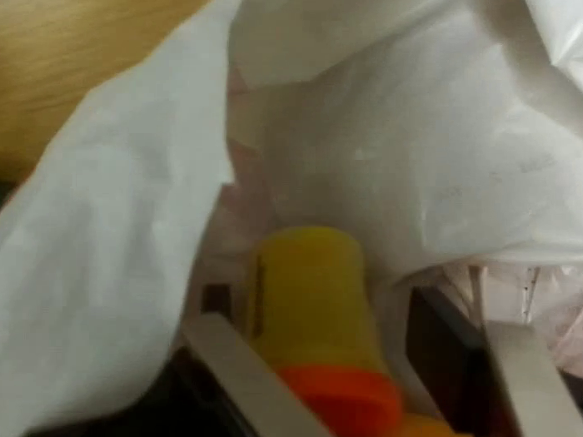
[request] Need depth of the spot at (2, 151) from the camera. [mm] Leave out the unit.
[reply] 218
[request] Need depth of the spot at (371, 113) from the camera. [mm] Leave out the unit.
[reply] 220
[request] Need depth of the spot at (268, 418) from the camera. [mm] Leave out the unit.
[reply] 92
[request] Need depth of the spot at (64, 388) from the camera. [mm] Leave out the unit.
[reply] 88
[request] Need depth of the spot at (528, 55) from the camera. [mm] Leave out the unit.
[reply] 217
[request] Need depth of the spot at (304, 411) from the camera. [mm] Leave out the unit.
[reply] 96
